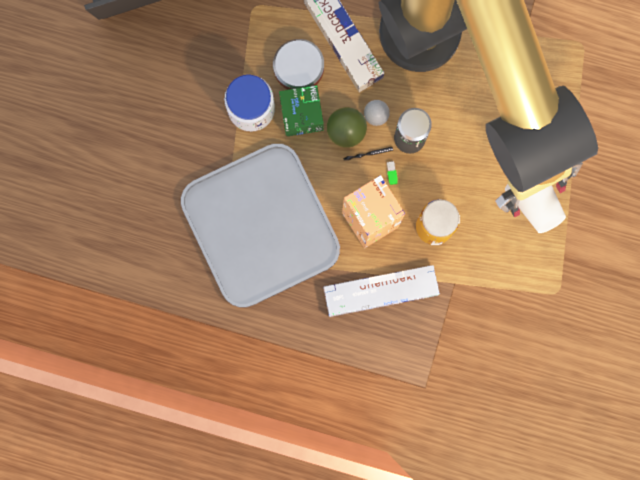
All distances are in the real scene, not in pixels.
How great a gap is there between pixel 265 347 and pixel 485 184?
34.89 inches

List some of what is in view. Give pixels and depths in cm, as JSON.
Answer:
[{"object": "can", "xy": [412, 130], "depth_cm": 221.0}]

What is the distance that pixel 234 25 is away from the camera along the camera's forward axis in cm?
236.5

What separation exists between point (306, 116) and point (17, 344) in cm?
106.7

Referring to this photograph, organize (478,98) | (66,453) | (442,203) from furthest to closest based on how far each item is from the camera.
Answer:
(66,453), (478,98), (442,203)

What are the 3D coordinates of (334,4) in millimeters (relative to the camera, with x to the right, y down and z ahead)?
(24, -391, 2327)

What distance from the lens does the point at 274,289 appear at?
2316mm

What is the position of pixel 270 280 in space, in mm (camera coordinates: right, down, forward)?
(-82, 67, 2318)

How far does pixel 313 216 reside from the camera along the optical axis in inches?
91.67

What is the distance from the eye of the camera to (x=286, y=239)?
232.5cm

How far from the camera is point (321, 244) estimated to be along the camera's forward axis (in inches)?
91.48

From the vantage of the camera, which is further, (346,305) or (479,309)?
(479,309)

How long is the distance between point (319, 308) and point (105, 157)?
1.437ft

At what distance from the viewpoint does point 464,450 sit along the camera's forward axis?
3.04 meters

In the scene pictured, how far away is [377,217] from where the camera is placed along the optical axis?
84.06 inches

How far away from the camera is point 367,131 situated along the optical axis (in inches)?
92.36

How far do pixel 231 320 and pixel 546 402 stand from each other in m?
1.00

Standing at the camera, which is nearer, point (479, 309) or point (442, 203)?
point (442, 203)
